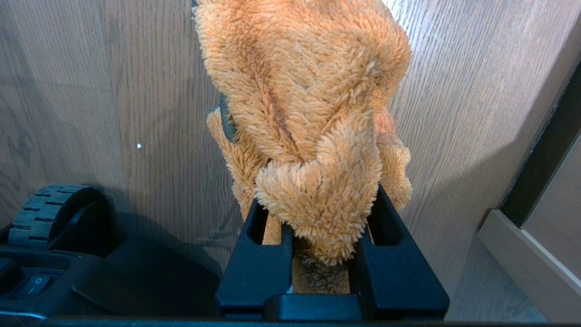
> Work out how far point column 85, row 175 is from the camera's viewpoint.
47.6 centimetres
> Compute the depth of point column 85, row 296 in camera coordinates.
29.0 centimetres
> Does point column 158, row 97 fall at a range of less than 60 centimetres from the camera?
Yep
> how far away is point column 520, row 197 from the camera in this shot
45.1 centimetres
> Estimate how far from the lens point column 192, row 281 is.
45.6 centimetres
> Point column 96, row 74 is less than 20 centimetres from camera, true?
Nope
